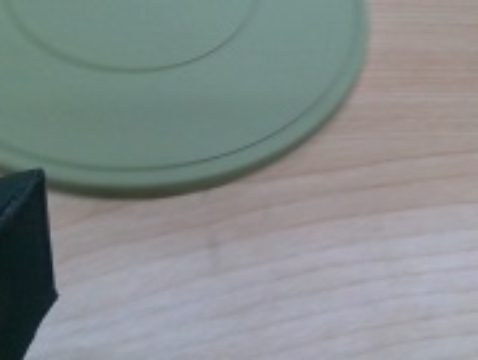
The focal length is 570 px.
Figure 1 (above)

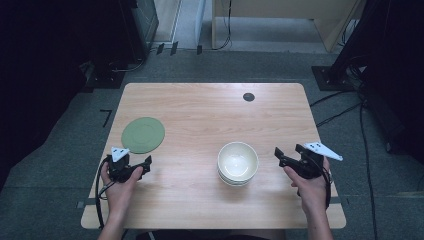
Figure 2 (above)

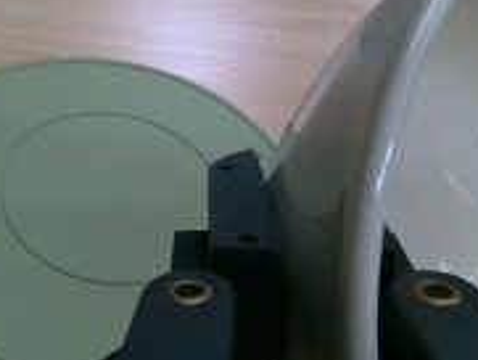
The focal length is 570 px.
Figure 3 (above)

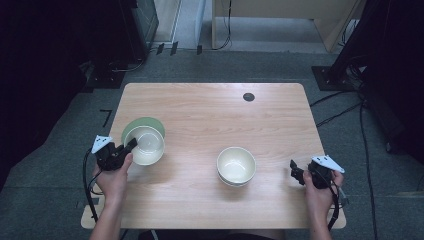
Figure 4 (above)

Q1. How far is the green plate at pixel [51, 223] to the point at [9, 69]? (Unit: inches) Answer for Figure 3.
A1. 3.2 in

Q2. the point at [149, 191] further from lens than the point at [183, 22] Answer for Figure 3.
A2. No

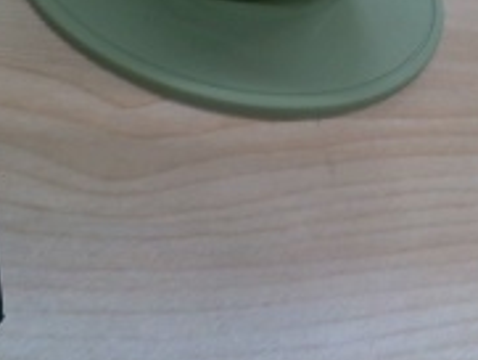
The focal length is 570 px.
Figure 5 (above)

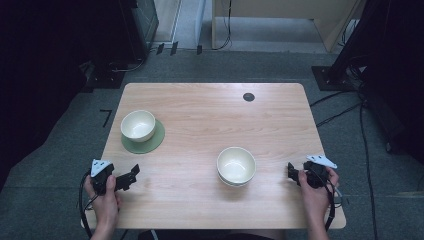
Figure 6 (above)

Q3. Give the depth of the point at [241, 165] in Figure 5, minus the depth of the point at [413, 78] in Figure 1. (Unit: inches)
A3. -1.2 in

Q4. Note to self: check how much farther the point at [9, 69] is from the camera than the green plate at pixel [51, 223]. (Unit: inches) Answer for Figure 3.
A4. 1.7 in

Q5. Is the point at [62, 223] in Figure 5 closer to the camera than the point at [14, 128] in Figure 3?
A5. Yes

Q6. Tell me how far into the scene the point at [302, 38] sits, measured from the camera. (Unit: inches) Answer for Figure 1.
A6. 7.1 in

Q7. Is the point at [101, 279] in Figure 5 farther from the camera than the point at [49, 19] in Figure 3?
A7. No

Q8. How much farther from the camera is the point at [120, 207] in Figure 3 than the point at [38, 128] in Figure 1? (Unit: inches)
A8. 2.2 in

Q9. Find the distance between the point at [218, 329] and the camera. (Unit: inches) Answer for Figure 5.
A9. 5.0 in

